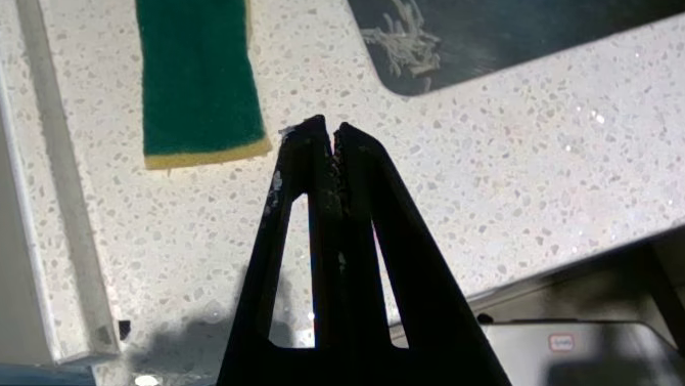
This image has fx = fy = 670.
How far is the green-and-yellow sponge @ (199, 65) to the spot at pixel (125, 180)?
Approximately 6.8 cm.
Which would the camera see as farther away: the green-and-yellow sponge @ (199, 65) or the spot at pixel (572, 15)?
The spot at pixel (572, 15).
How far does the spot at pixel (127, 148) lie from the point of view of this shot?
Approximately 31.3 cm.
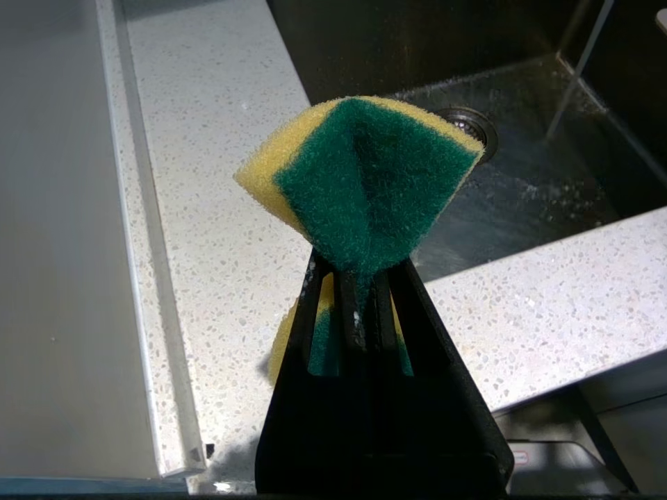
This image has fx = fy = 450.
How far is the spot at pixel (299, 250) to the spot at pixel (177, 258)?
Approximately 9.5 cm.
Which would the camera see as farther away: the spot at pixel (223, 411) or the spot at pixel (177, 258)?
The spot at pixel (177, 258).
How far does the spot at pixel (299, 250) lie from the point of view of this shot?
Approximately 35.1 cm.
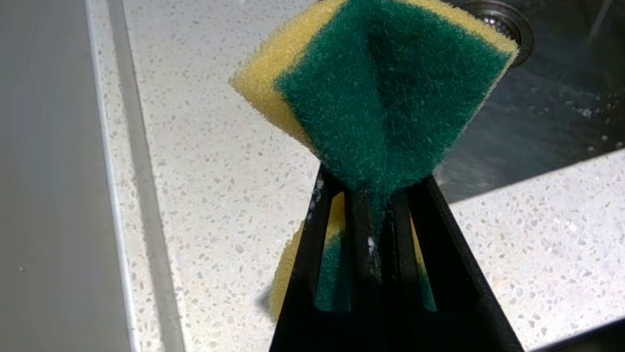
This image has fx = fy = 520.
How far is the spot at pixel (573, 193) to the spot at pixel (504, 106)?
Approximately 30.7 cm.
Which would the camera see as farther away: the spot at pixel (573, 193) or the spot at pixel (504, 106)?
The spot at pixel (504, 106).
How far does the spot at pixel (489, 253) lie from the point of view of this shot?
Approximately 31.3 cm.
